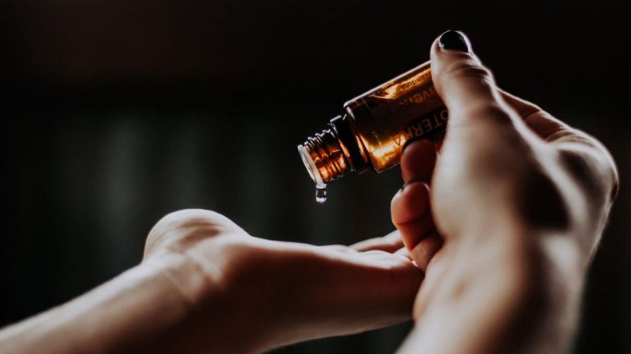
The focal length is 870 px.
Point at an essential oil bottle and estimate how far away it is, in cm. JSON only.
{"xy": [375, 128], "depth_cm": 32.0}
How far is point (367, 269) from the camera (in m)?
0.332
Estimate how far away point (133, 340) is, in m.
0.264
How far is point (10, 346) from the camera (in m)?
0.255
